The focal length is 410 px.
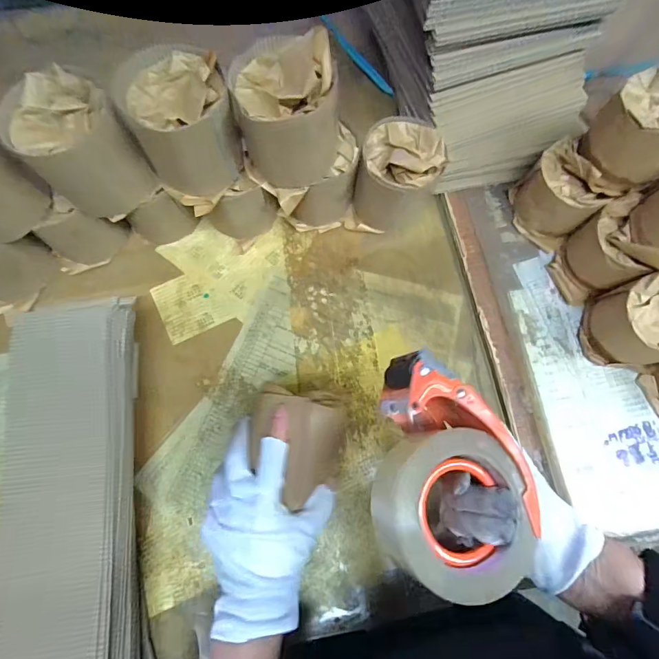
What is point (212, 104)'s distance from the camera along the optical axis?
374 millimetres

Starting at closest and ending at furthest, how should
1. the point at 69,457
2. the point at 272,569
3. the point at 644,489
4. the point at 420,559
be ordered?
the point at 420,559
the point at 272,569
the point at 69,457
the point at 644,489

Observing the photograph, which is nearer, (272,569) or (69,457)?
(272,569)

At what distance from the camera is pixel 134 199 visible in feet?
1.433

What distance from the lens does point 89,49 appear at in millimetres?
594

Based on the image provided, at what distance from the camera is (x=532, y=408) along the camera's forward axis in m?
0.488

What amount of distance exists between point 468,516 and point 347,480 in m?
0.177

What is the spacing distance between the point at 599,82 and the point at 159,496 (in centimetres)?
81.7

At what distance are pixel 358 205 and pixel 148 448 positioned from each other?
0.392 meters

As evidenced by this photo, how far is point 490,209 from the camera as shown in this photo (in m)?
0.566

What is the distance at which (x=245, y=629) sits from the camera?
1.018 feet

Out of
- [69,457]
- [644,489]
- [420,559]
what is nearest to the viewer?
[420,559]

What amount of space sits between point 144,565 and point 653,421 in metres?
0.606

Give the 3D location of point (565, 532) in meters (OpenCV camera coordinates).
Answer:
(0.181, 0.156, 0.316)

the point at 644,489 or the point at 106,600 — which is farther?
the point at 644,489

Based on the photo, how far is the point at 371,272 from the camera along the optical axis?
531mm

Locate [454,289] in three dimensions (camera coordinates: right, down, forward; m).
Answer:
(0.161, -0.051, 0.528)

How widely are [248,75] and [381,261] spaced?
256 mm

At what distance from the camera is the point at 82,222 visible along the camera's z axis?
0.454m

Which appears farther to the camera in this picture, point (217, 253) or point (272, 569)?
point (217, 253)

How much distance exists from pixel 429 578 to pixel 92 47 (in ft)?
2.544

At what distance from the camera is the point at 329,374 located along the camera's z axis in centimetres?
48.9

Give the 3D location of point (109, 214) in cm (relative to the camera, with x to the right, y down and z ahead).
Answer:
(-23.6, -12.4, 44.0)
